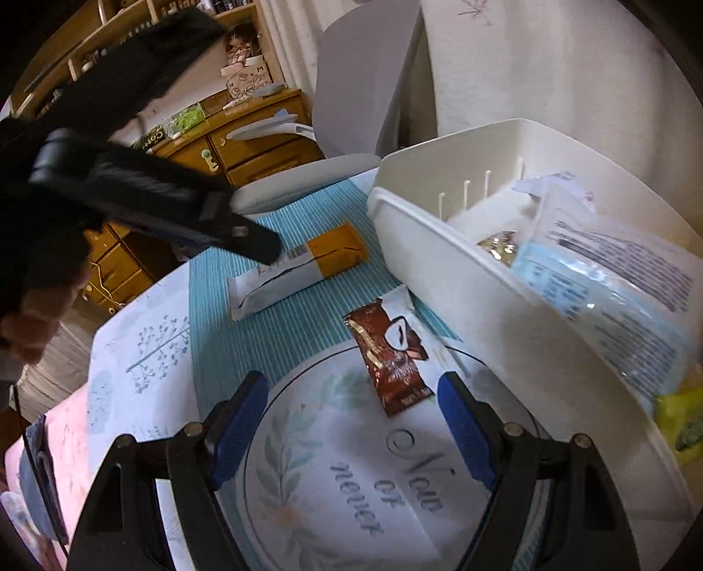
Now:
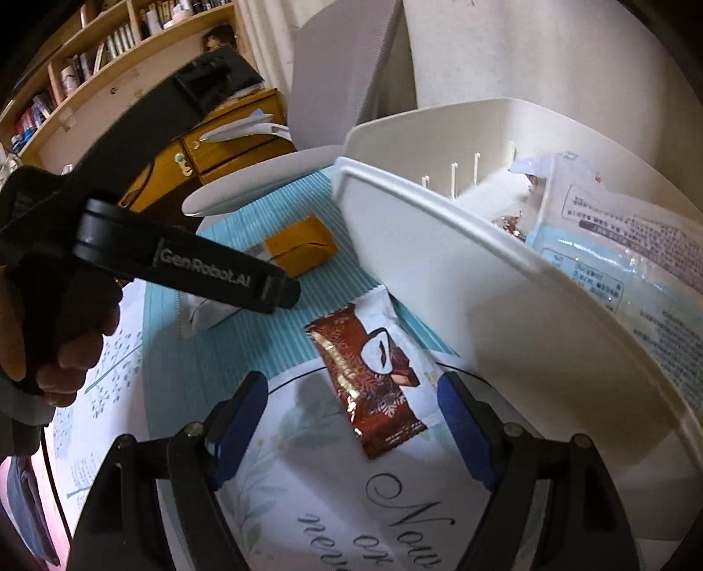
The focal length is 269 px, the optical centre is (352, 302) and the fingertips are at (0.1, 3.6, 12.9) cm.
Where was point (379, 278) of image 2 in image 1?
[402, 278]
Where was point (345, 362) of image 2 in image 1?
[372, 341]
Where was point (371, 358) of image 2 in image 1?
[392, 339]
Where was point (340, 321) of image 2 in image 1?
[370, 311]
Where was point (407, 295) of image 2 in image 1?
[424, 295]
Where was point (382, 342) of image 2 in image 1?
[400, 326]
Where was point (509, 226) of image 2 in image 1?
[506, 240]
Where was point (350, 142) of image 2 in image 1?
[381, 170]
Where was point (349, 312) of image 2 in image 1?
[377, 304]
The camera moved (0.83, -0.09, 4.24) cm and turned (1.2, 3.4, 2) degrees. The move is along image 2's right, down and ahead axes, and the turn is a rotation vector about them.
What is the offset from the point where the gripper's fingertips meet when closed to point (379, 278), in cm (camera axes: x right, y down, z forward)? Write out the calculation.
In image 1: (402, 278)
Lens distortion: small
Corrected for the turn = (402, 278) rotated by (-1.2, -3.4, -2) degrees = (385, 282)
Parallax in x = 385 - 379 = 6 px, too small to triangulate
Depth ≈ 16.3 cm
Right of the camera = (x - centre x) * depth / focal length = (379 - 352) * 16.3 / 269 = 1.6 cm
Down from the camera = (y - centre y) * depth / focal length = (278 - 302) * 16.3 / 269 = -1.5 cm
From the fingertips = (right, down, depth) - fingertips = (1.6, -1.5, 16.3) - (0.1, 3.6, 12.9) = (1.5, -5.1, 3.4) cm
Between the fingers? no
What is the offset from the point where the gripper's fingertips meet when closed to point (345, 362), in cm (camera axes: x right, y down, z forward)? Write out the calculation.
In image 1: (372, 341)
Lens distortion: small
Corrected for the turn = (372, 341) rotated by (-1.2, -3.4, -2) degrees = (357, 346)
Parallax in y = 346 - 362 = -16 px
Pixels from centre = 346 - 302 = 44 px
Depth = (focal length * move down - pixels from centre * move ahead) / parallax = (269 * (-0.09) - 44 * 4.24) / (-16) = (-24.21 - 186.56) / (-16) = -210.77 / (-16) = 13.2 cm
Right of the camera = (x - centre x) * depth / focal length = (345 - 352) * 13.2 / 269 = -0.3 cm
Down from the camera = (y - centre y) * depth / focal length = (362 - 302) * 13.2 / 269 = 2.9 cm
From the fingertips = (right, down, depth) - fingertips = (-0.3, 2.9, 13.2) - (0.1, 3.6, 12.9) = (-0.4, -0.7, 0.3) cm
Between the fingers? yes
